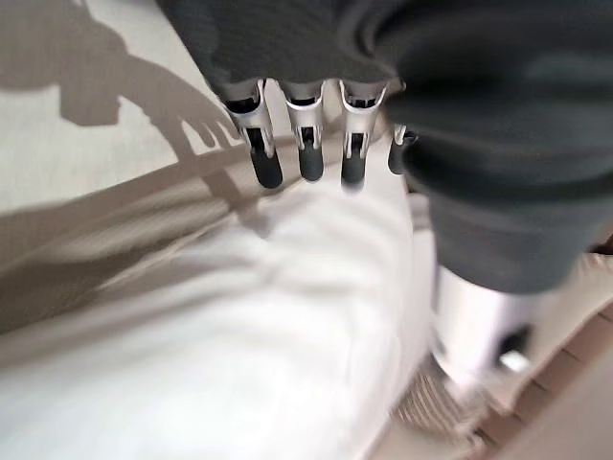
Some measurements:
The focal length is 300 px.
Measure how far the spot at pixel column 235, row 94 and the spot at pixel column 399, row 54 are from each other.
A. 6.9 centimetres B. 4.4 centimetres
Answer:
A.
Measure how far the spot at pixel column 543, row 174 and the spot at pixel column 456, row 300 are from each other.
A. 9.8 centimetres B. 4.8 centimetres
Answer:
A.
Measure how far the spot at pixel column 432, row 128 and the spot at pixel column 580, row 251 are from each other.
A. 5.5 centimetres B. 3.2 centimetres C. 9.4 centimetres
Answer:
C.
